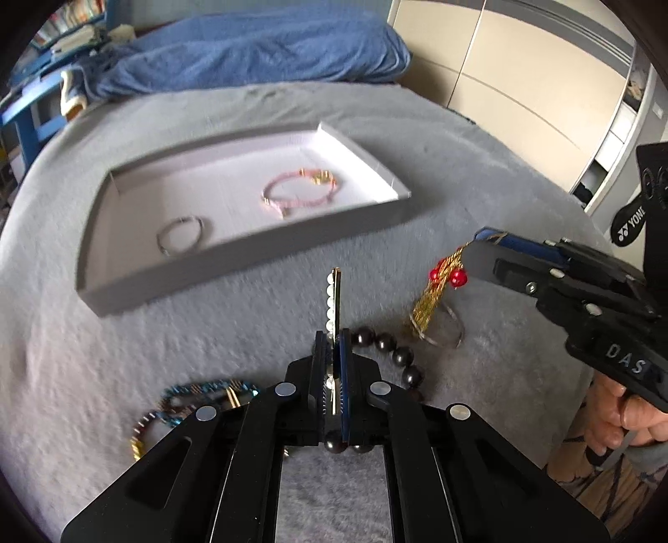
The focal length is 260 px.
From the camera, how far is the point at (415, 62) in mm? A rough figure will do. Format: JSON
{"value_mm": 1234}
Is the point at (178, 164) less than 150mm away from where the picture was taken? Format: JSON
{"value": false}
Going by depth from the camera, is the point at (376, 267) the nearer one relative to the point at (191, 159)? Format: JSON
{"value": true}
